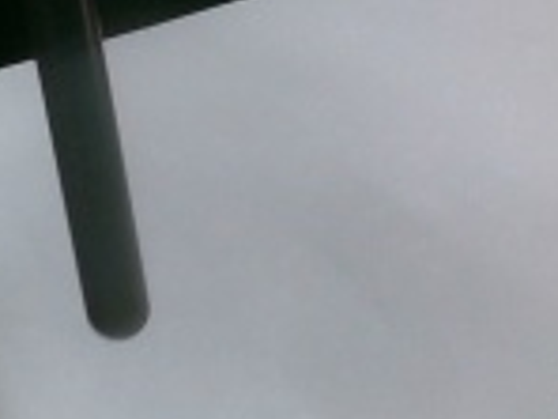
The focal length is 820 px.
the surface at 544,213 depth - 0.342 m
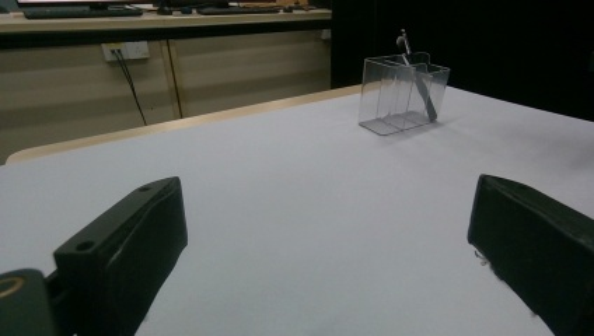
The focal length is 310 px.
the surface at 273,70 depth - 1.746 m
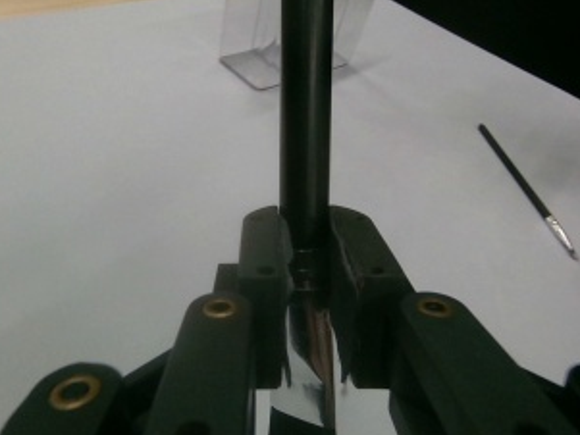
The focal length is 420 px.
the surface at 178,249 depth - 0.229 m
